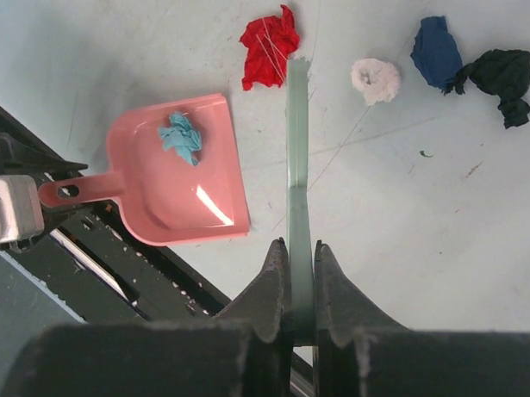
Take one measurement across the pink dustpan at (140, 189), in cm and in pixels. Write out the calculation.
Actual size: about 14.2 cm
Opposite edges: (127, 112), (150, 244)
Apparent size = sqrt((150 - 127)^2 + (244 - 112)^2) = 134 px
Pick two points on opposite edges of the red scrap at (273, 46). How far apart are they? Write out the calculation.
Actual size: about 4.8 cm
Opposite edges: (247, 48), (298, 45)
Apparent size = sqrt((298 - 247)^2 + (48 - 45)^2) = 51 px
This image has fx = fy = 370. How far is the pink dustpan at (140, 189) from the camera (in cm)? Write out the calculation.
Depth = focal length * actual size / apparent size = 370 * 14.2 / 134 = 39.2 cm
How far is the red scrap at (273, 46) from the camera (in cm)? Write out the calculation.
Depth = focal length * actual size / apparent size = 370 * 4.8 / 51 = 34.8 cm
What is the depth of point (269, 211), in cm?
38.6
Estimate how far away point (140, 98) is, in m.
0.386
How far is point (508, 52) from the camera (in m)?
0.312
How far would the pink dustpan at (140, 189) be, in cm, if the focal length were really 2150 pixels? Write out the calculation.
Depth = focal length * actual size / apparent size = 2150 * 14.2 / 134 = 227.8 cm
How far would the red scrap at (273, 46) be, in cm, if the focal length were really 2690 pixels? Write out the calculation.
Depth = focal length * actual size / apparent size = 2690 * 4.8 / 51 = 253.2 cm
